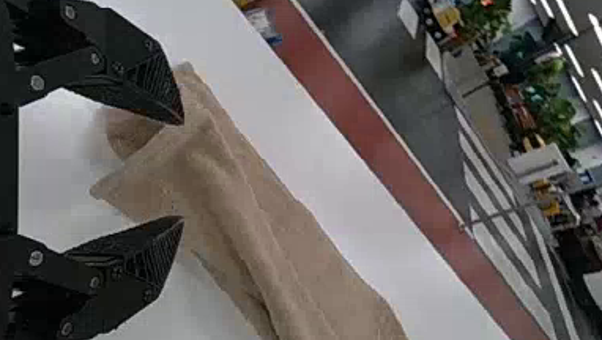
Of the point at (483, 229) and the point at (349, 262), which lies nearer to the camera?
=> point at (349, 262)
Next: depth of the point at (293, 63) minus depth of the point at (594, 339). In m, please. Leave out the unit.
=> -3.60
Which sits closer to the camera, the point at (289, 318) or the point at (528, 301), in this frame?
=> point at (289, 318)
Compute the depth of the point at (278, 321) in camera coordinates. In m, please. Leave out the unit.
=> 0.32
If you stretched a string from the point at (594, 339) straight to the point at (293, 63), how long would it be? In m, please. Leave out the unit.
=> 7.38
